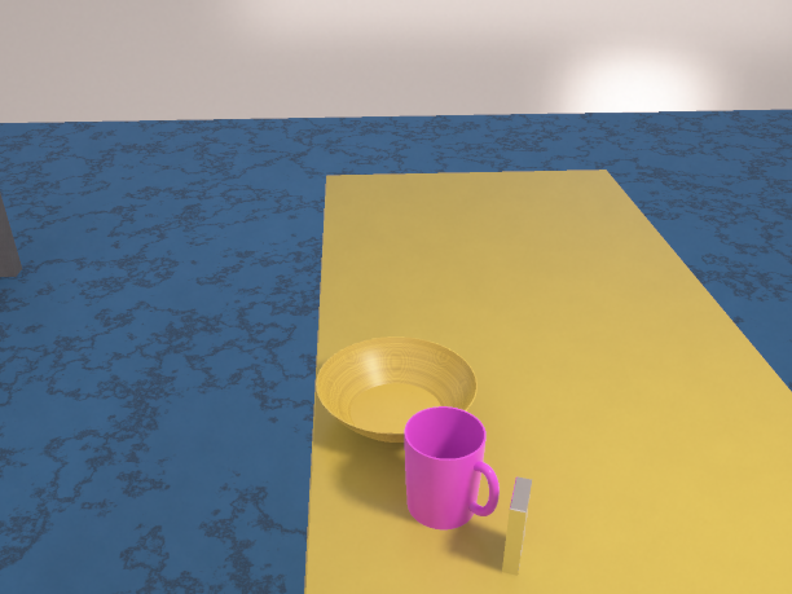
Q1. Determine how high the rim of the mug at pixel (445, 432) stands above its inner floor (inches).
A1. 3.8 inches

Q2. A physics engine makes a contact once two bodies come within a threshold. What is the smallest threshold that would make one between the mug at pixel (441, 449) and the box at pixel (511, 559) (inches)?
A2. 0.6 inches

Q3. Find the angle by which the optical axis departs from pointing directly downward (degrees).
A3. 60°

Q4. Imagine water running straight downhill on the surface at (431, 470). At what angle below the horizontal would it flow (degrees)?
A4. 89°

